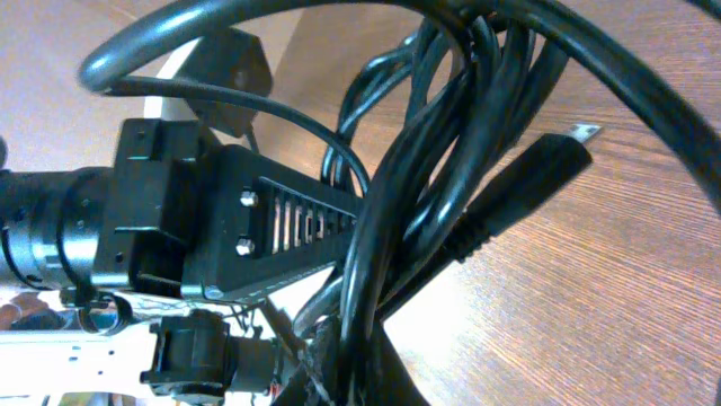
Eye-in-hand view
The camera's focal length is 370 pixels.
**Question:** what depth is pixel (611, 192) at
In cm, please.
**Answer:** It's roughly 26.5 centimeters from the lens.

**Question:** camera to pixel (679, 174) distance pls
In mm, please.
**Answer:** It's roughly 238 millimeters from the lens.

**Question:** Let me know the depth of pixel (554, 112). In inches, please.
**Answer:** About 12.6 inches.

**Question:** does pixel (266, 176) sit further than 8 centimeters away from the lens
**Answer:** yes

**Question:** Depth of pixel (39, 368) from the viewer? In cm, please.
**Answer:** Pixel (39, 368) sits about 31.9 centimeters away.

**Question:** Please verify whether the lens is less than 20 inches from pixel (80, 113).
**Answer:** no

